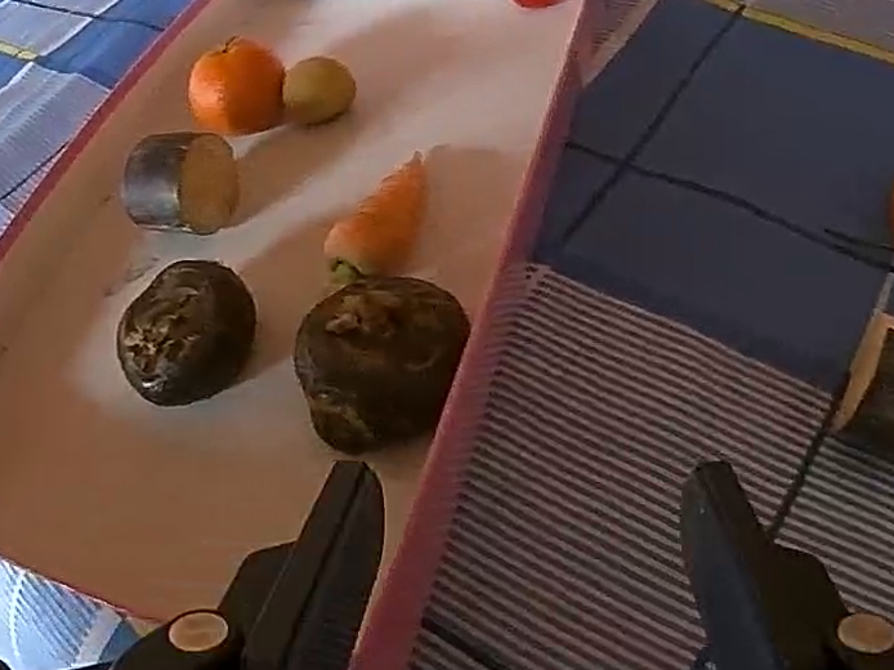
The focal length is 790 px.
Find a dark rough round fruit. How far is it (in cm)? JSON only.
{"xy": [379, 348], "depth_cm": 18.8}
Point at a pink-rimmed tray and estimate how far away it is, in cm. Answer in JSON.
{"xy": [21, 436], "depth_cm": 21.7}
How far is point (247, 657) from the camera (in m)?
0.071
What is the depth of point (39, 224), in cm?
25.7
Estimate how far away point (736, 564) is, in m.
0.089
